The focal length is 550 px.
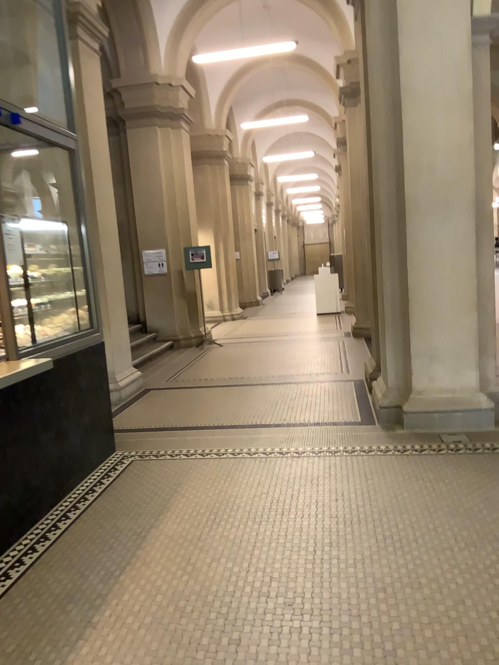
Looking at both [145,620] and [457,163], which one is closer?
[145,620]

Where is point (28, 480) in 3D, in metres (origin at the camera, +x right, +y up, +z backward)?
(-1.30, -0.88, -3.22)

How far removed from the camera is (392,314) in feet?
15.0

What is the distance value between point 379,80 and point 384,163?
26.8 inches

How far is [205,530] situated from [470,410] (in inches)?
100

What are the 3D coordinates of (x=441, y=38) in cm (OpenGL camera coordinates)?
(146, 223, -421)

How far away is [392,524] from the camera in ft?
9.74

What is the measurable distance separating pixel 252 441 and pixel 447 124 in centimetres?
294

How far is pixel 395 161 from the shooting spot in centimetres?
444

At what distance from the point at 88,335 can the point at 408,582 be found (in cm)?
288

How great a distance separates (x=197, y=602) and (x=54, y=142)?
3136 mm

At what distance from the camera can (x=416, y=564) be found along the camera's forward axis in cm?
258

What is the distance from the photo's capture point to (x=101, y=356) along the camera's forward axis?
4473 millimetres

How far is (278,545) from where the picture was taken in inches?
112

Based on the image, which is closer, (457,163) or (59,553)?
(59,553)

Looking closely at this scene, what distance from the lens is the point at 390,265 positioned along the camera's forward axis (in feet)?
14.8

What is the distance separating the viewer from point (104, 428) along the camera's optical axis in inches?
175

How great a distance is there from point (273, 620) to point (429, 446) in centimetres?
226

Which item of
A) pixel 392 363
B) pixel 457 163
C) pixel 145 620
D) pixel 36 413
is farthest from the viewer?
pixel 392 363

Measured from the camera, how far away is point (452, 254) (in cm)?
441

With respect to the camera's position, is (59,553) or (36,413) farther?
(36,413)

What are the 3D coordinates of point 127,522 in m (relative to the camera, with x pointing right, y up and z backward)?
(-0.72, -1.12, -3.24)

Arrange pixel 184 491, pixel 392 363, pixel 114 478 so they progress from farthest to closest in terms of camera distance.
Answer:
pixel 392 363 > pixel 114 478 > pixel 184 491
